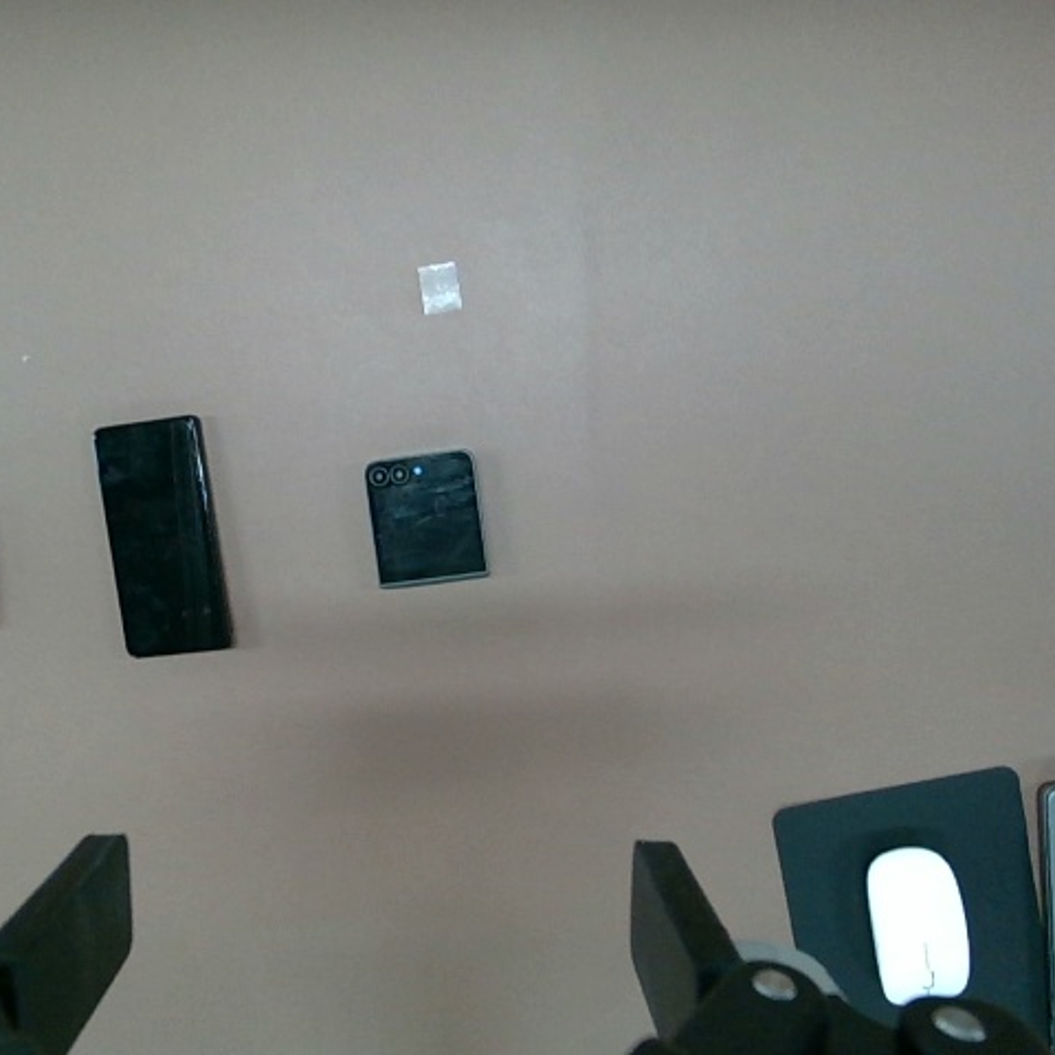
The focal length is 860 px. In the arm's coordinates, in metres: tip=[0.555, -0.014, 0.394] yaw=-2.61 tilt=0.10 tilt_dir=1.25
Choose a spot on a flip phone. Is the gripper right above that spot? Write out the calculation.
Flip phone: pixel (427, 519)
Going straight down, the gripper lands at: (466, 540)
Gap right in the picture ≈ -0.025 m
Gap up in the picture ≈ 0.015 m
Picture right, in the arm's axes = (cos(yaw), sin(yaw)) = (cos(-2.61), sin(-2.61)) = (-0.862, -0.507)
Picture up, in the arm's axes = (-sin(yaw), cos(yaw)) = (0.507, -0.862)
Move = gap right × picture right + gap up × picture up = -0.025 × (-0.862, -0.507) + 0.015 × (0.507, -0.862) = (0.029, 0.000) m
New position = tip + move = (0.555, -0.014) + (0.029, 0.000) = (0.584, -0.014) m
Distance to move = √(0.029² + 0.000²) = 0.029 m
Lined up (within 0.02 m)? 0.029 ≥ 0.02, so no
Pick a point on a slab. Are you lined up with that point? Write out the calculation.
Slab: pixel (161, 539)
Going straight down, the gripper lands at: (466, 540)
Gap right in the picture ≈ -0.202 m
Gap up in the picture ≈ 0.003 m
Picture right, in the arm's axes = (cos(yaw), sin(yaw)) = (cos(-2.61), sin(-2.61)) = (-0.862, -0.507)
Picture up, in the arm's axes = (-sin(yaw), cos(yaw)) = (0.507, -0.862)
Move = gap right × picture right + gap up × picture up = -0.202 × (-0.862, -0.507) + 0.003 × (0.507, -0.862) = (0.176, 0.100) m
New position = tip + move = (0.555, -0.014) + (0.176, 0.100) = (0.731, 0.086) m
Distance to move = √(0.176² + 0.100²) = 0.202 m
Lined up (within 0.02 m)? 0.202 ≥ 0.02, so no
